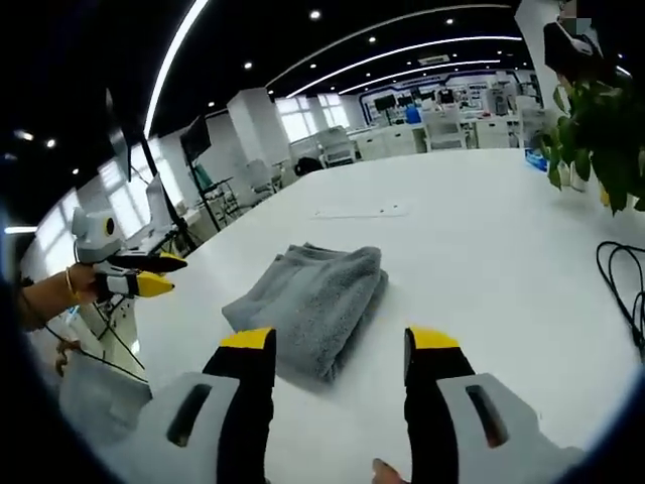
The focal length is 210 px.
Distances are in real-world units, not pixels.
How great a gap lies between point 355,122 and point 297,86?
2.095 meters

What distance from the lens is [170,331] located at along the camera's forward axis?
1.053ft

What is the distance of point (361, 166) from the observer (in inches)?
38.57

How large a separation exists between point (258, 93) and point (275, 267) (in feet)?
16.990

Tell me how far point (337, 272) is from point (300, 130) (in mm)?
6273

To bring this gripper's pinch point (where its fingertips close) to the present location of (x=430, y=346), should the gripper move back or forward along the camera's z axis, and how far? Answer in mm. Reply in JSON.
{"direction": "back", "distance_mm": 50}

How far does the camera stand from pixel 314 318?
0.742ft

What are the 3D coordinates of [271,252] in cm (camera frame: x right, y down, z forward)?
(-14.7, 4.1, 48.9)

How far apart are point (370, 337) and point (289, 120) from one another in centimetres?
630.8

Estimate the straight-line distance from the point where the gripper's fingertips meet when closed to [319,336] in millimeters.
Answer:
87

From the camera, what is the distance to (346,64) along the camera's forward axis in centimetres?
415.0

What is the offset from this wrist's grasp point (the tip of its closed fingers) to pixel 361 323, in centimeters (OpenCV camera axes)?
(2.2, 5.1, 11.4)

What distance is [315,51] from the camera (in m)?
3.110

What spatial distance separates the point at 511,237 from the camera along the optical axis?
258 millimetres

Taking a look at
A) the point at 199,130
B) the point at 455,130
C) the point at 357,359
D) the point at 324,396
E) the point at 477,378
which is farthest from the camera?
the point at 455,130

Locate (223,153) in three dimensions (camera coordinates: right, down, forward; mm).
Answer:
(-2719, -1998, 4478)

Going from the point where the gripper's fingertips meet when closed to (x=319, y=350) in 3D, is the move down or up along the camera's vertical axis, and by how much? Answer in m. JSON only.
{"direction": "down", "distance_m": 0.054}

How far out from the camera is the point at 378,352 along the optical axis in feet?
0.653

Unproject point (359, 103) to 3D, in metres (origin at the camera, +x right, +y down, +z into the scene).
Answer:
(0.805, -4.179, 5.832)

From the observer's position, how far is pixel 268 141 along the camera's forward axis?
166.17 inches

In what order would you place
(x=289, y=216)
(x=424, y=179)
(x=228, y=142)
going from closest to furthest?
1. (x=424, y=179)
2. (x=289, y=216)
3. (x=228, y=142)

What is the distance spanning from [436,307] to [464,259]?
95 millimetres

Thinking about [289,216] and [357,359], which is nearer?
[357,359]

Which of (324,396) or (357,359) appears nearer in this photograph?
(324,396)

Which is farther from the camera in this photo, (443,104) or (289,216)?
(443,104)

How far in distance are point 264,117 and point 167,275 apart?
4.579 m

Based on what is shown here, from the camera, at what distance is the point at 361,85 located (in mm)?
5539
